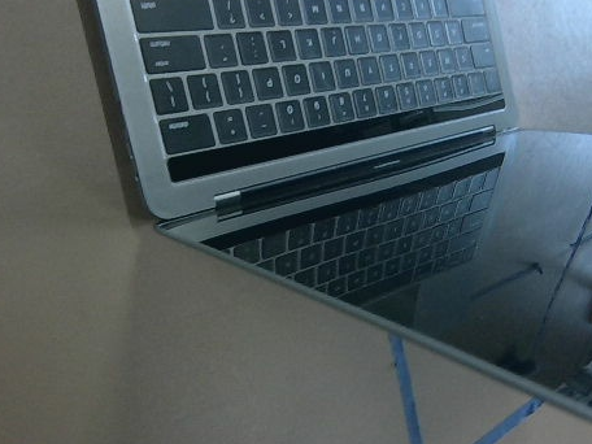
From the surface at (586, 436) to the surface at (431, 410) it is two hundred eight millimetres.
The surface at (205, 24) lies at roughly two hundred ninety-two millimetres from the camera.
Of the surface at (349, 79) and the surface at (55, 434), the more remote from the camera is the surface at (349, 79).
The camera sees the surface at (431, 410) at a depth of three hundred ninety-seven millimetres.
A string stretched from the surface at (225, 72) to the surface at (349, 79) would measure eighty-two millimetres.
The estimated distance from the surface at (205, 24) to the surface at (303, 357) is one hundred eighty-two millimetres.
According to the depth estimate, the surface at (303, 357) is three hundred thirty-five millimetres from the camera.
